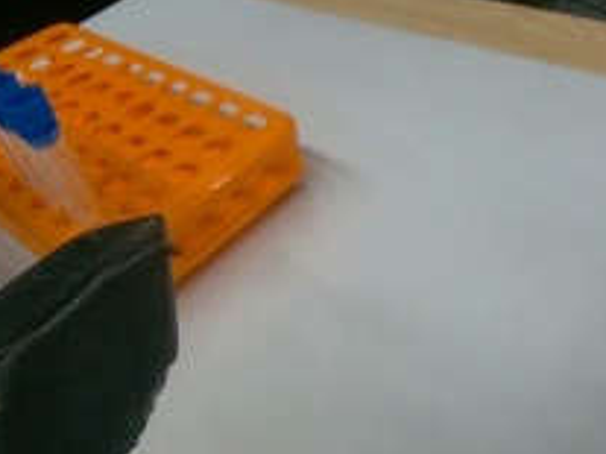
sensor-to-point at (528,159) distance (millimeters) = 329
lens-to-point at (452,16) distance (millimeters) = 497
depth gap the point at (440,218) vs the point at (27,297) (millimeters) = 246
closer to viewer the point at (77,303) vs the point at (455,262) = point at (77,303)
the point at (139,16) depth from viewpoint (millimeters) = 573
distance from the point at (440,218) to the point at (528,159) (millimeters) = 62
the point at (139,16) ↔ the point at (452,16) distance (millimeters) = 269
